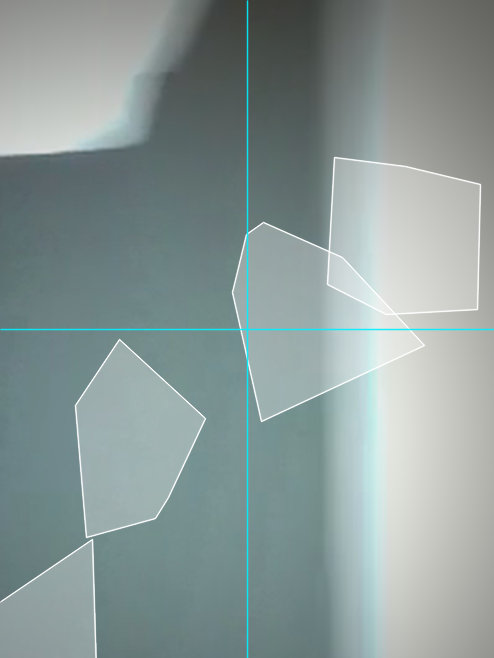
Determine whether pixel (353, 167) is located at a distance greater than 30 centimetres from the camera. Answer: yes
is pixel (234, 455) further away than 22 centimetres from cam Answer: yes
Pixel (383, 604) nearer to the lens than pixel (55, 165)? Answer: no
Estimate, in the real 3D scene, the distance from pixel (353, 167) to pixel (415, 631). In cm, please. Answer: about 19.0 centimetres
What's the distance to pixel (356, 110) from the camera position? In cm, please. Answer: about 59.5 centimetres
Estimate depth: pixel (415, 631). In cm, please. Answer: about 61.4 centimetres
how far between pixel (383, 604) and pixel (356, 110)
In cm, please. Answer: about 20.0 centimetres
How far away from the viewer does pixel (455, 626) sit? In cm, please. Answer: about 60.7 centimetres
